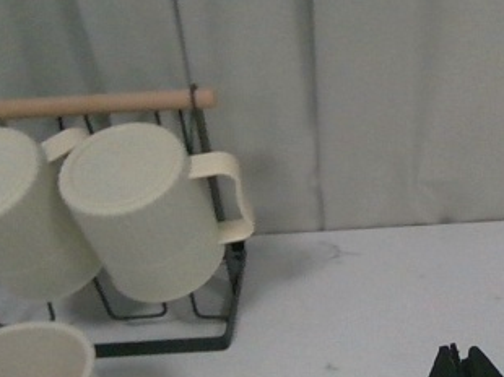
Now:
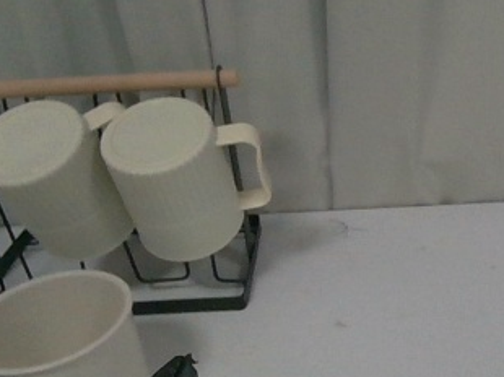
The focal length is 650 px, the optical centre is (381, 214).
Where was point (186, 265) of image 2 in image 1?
[162, 304]
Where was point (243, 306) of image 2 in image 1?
[225, 346]
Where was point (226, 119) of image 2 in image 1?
[203, 143]
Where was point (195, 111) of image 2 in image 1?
[166, 139]
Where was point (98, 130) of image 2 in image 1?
[57, 162]
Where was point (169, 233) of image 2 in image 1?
[140, 274]
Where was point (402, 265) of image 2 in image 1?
[399, 296]
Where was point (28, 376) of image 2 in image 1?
out of view
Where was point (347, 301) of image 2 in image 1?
[339, 339]
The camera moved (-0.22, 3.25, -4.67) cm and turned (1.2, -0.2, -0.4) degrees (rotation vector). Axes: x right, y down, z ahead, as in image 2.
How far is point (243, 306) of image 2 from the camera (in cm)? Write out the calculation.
Match in image 1: (225, 346)
Lens distortion: small
Without the rotation = (225, 346) rotated by (-1.2, 0.2, 0.4) degrees = (226, 359)
Parallax in y = 359 - 306 = 53 px
Pixels from centre = 359 - 214 = 145 px
Depth = (focal length × move down - pixels from centre × move ahead) / parallax = (650 × 3.25 - 145 × (-4.67)) / 53 = (2112.5 - (-677.15)) / 53 = 2789.65 / 53 = 52.6 cm
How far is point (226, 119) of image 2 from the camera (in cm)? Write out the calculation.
Match in image 1: (203, 143)
Lens distortion: small
Without the rotation = (203, 143) rotated by (-1.2, 0.2, 0.4) degrees = (206, 156)
Parallax in y = 156 - 119 = 37 px
Pixels from centre = 156 - 214 = -58 px
Depth = (focal length × move down - pixels from centre × move ahead) / parallax = (650 × 3.25 - (-58) × (-4.67)) / 37 = (2112.5 - 270.86) / 37 = 1841.64 / 37 = 49.8 cm
